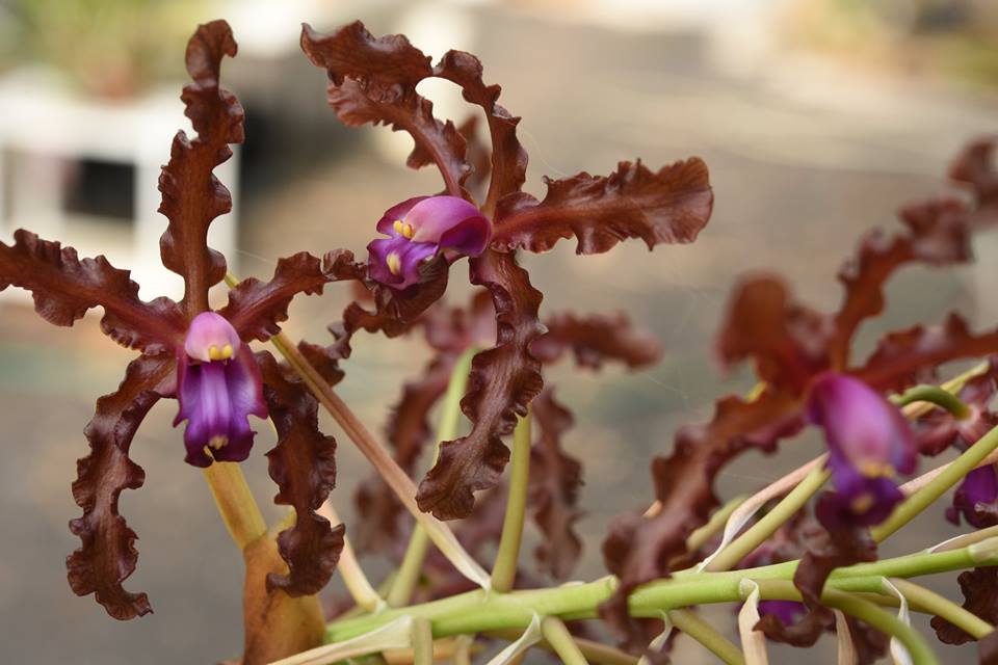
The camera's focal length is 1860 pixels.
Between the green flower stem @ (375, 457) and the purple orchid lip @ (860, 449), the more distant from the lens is the green flower stem.
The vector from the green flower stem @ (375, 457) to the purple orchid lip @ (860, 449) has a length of 0.076 m.
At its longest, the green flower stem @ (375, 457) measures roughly 0.060 m.
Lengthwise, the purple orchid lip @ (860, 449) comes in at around 0.019 m.
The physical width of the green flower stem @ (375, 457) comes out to 0.003 m.
